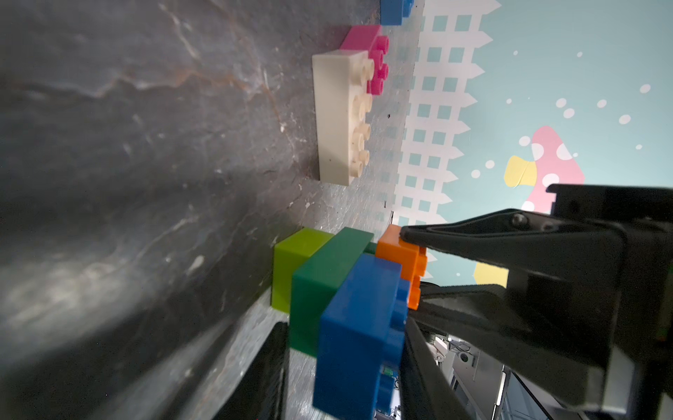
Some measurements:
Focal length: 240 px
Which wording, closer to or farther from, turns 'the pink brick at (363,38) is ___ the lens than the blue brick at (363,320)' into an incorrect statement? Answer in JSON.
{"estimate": "closer to"}
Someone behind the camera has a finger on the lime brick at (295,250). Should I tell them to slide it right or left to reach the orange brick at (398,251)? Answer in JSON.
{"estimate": "right"}
